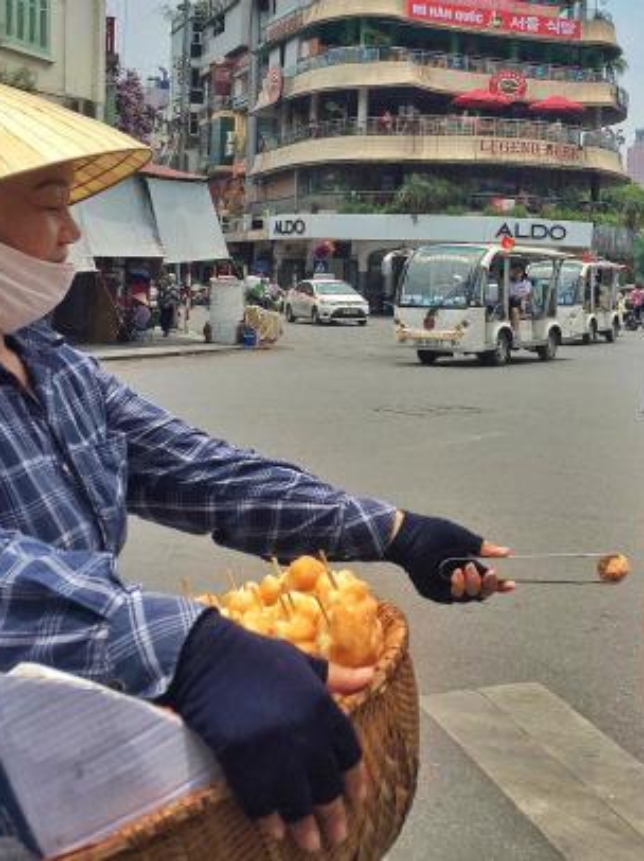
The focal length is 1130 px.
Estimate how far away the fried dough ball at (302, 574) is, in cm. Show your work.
Opposite edges: (285, 573), (324, 573)
Real size ≈ 5.5 cm
Apparent size = 324 - 285 = 39 px
Distance = focal length * real size / apparent size = 1130 * 5.5 / 39 = 159.4 cm
